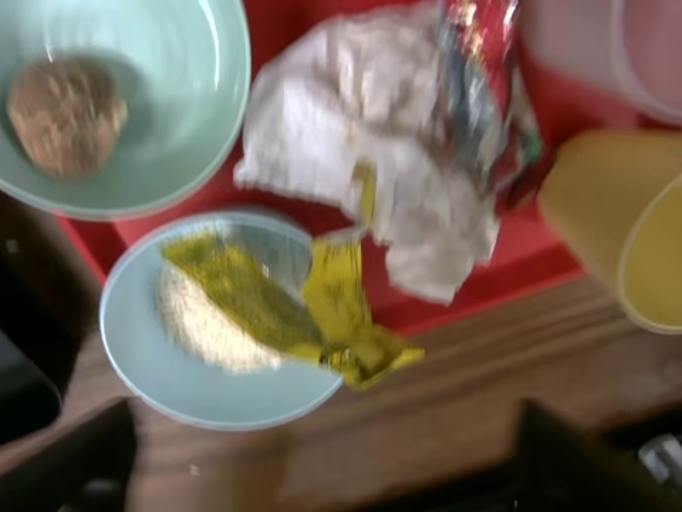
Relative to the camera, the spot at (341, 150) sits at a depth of 18.7 cm.
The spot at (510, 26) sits 15.2 cm from the camera.
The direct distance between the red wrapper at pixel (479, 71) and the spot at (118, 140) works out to 15.7 cm.
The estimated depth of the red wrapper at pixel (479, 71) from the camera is 15.8 cm.
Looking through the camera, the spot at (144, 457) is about 31.1 cm away.
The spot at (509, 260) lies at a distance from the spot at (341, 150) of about 13.0 cm.
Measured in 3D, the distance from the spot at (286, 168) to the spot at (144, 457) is 24.1 cm.
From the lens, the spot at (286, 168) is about 18.9 cm away.
